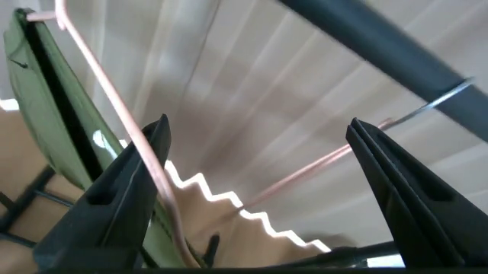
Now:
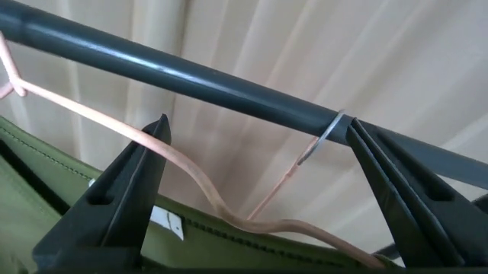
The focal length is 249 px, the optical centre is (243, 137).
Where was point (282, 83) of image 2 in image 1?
[322, 54]
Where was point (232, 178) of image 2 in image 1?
[239, 143]
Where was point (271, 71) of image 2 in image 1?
[314, 38]
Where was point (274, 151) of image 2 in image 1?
[290, 124]
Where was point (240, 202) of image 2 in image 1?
[240, 168]
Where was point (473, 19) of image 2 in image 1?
out of view
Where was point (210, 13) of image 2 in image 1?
out of view
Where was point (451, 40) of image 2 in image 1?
out of view
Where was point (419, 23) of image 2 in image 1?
out of view
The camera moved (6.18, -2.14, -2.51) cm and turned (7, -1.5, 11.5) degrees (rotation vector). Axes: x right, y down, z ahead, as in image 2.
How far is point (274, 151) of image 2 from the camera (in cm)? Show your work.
Same point in image 1: (290, 124)
Lens distortion: small
Corrected for the turn = (290, 124) rotated by (-7, 1.5, -11.5) degrees = (296, 144)
Parallax in x = 296 - 274 = 22 px
Pixels from centre = 296 - 243 = 53 px
Depth = (focal length * move right - pixels from centre * move ahead) / parallax = (249 * 6.18 - 53 * (-2.51)) / 22 = (1538.82 - (-133.03)) / 22 = 1671.85 / 22 = 76.0 cm
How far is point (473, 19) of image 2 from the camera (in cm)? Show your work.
Same point in image 1: out of view, so can't triangulate
Depth ~ 45.4 cm
